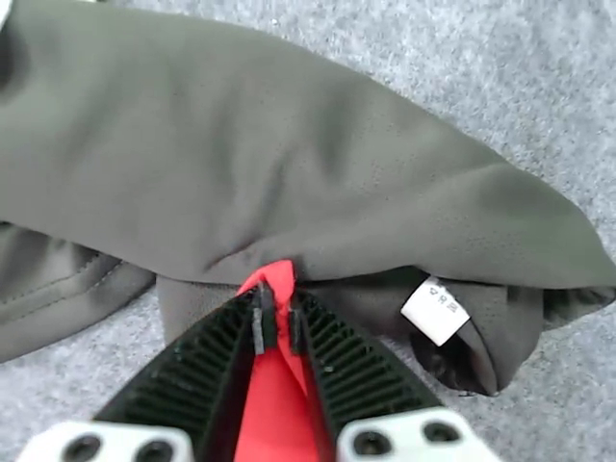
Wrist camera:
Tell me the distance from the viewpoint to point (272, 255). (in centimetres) Roughly 14.5 centimetres.
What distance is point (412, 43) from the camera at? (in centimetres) Looks like 15.3 centimetres.
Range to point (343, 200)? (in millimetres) I'd say 142 millimetres.
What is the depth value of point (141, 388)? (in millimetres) Somewhere near 89 millimetres.
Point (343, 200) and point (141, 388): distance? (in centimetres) approx 8.1 centimetres
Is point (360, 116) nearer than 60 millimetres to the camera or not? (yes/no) no
